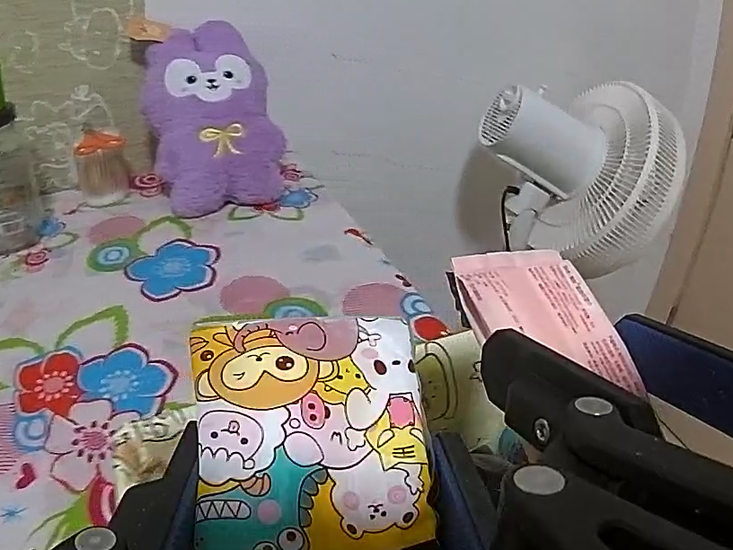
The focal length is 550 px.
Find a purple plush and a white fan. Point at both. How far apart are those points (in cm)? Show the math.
Purple plush: pixel (206, 91), depth ≈ 53.0 cm
White fan: pixel (610, 160), depth ≈ 63.2 cm
Gap across the image ≈ 49.4 cm
Depth gap = 63.2 − 53.0 = 10.2 cm
Straight-line distance = √(gap across the image² + depth gap²) = √(49.4² + 10.2²) = 50.4 cm
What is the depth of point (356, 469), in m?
0.10
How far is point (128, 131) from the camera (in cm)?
62.2
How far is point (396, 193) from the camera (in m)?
0.81
